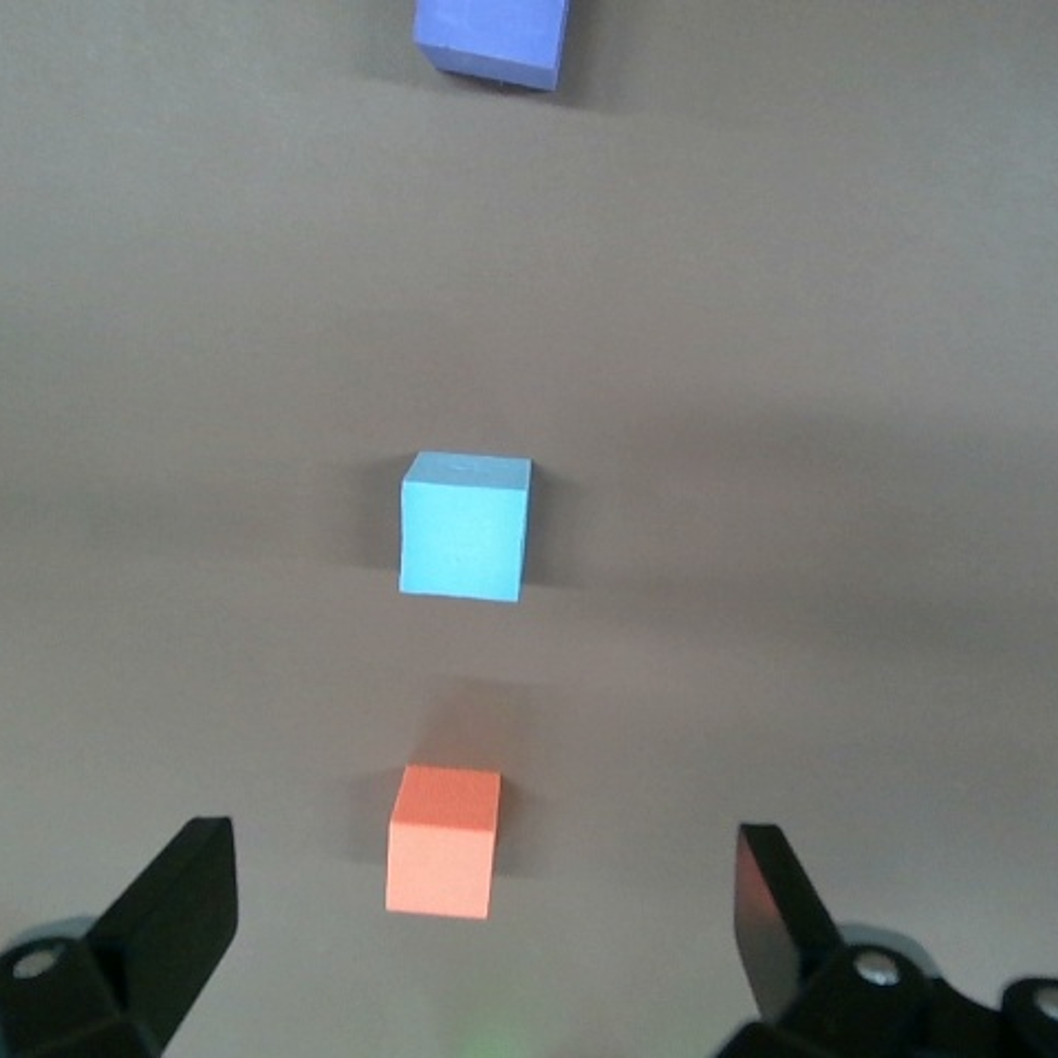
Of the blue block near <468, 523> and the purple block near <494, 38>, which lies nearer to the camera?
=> purple block
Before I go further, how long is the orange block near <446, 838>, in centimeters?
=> 8.6
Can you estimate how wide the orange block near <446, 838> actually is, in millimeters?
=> 61
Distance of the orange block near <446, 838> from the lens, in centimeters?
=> 48.8
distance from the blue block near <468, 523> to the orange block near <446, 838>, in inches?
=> 7.6
